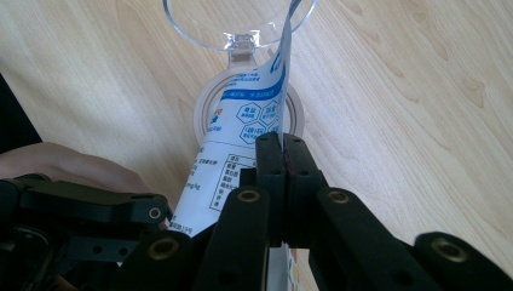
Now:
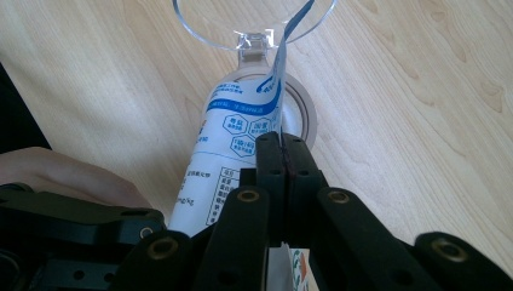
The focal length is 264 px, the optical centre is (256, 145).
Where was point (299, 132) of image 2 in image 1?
[288, 130]
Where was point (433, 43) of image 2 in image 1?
[416, 42]
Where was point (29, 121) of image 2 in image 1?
[26, 125]
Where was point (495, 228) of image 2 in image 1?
[481, 219]
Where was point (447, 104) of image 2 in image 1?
[431, 101]
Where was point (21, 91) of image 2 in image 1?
[18, 96]
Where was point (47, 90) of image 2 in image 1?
[44, 94]
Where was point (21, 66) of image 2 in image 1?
[17, 71]
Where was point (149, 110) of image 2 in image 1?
[144, 112]
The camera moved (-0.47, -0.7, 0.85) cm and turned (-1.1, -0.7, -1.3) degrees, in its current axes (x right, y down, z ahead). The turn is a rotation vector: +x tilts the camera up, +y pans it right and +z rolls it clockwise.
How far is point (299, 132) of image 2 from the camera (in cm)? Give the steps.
Same point in image 1: (288, 130)
Lens distortion: small
Without the rotation = (288, 130) rotated by (1.1, 0.7, 1.3) degrees = (292, 126)
Shift in x = 292 - 299 = -7 px, too small to triangulate
Depth ≈ 18.2 cm
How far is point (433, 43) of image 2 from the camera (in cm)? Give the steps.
Same point in image 1: (416, 42)
Lens distortion: small
Without the rotation = (416, 42) rotated by (1.1, 0.7, 1.3) degrees = (424, 39)
Shift in x = 424 - 433 = -9 px, too small to triangulate
Depth ≈ 28.4 cm
